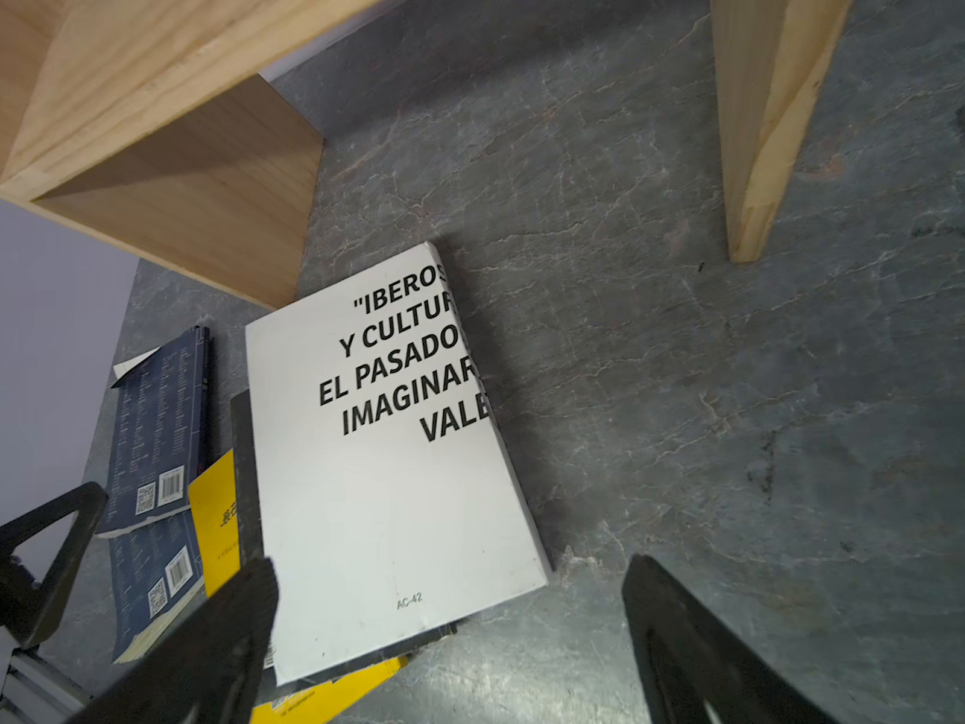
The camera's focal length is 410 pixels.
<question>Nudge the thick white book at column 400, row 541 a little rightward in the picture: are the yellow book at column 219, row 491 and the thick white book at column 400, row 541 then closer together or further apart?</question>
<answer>Further apart</answer>
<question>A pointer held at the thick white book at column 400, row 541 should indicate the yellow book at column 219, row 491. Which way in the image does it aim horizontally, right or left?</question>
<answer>Left</answer>
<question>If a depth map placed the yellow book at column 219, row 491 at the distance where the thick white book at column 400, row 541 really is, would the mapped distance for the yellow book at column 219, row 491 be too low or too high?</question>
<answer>Too low</answer>
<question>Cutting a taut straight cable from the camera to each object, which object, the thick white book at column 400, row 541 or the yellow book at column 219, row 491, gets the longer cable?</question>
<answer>The yellow book</answer>
